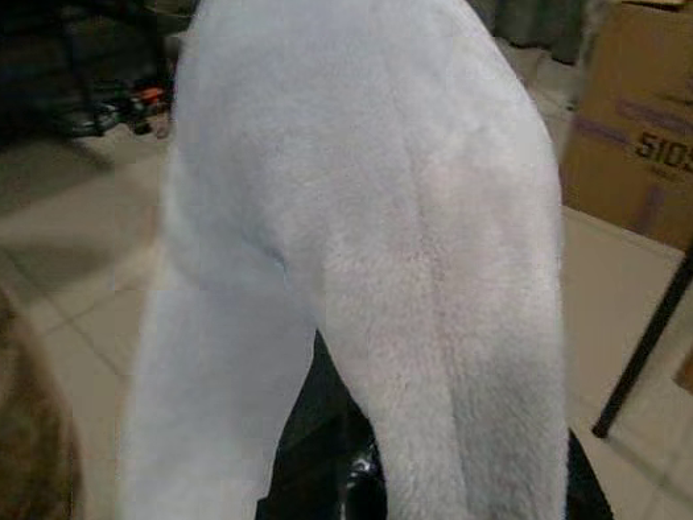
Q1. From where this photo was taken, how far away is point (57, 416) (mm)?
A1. Along the camera's viewing axis, point (57, 416) is 817 mm out.

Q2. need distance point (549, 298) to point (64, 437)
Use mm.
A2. Point (549, 298) and point (64, 437) are 931 mm apart.

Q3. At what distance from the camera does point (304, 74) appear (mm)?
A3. The depth at point (304, 74) is 81 mm.

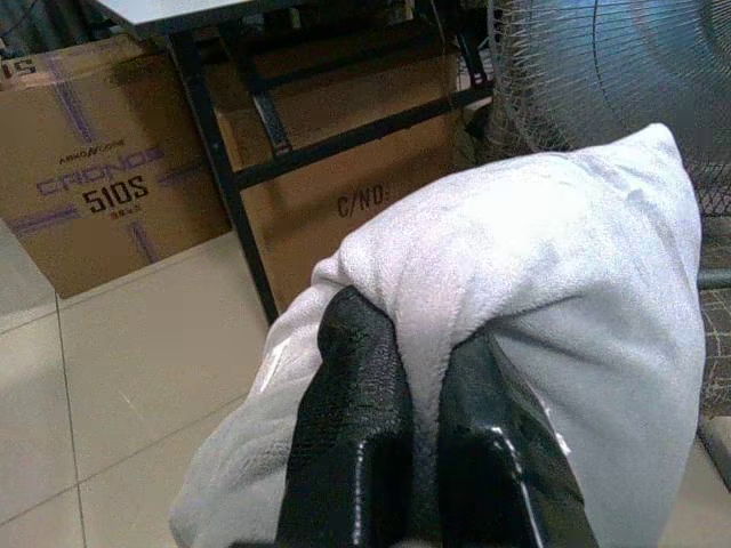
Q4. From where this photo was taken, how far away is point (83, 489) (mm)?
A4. Along the camera's viewing axis, point (83, 489) is 849 mm out.

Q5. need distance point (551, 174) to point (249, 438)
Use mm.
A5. Point (551, 174) and point (249, 438) are 93 mm apart.

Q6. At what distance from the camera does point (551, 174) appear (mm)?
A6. The depth at point (551, 174) is 114 mm.

